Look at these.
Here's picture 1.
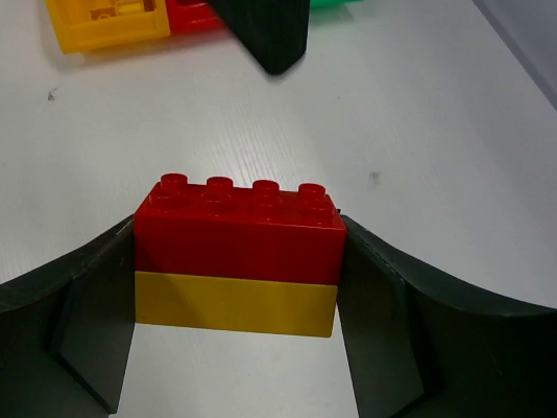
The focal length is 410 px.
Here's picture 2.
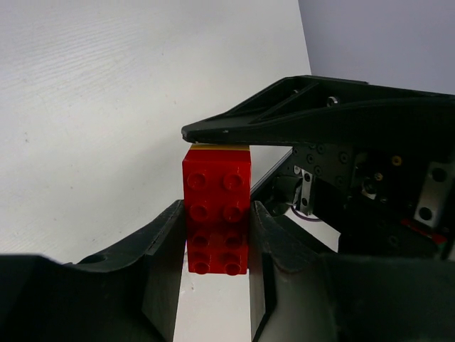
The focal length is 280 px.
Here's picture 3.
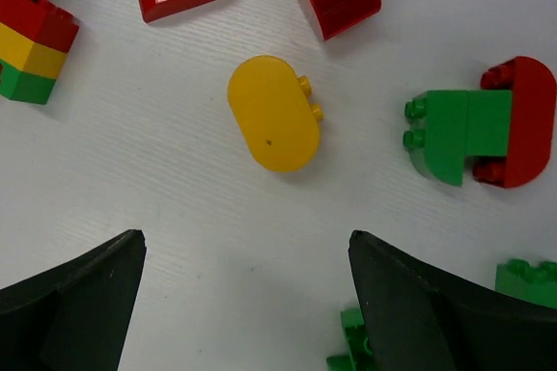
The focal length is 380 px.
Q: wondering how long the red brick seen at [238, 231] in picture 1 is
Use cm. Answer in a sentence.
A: End to end, the red brick seen at [238, 231] in picture 1 spans about 6.3cm.
